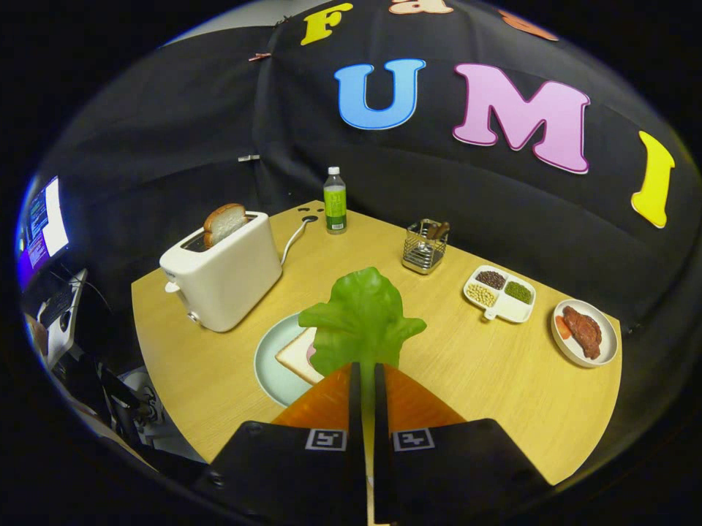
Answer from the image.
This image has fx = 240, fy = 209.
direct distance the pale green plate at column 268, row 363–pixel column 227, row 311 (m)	0.128
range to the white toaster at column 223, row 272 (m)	0.340
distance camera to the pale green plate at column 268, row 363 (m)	0.298
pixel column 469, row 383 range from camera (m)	0.276
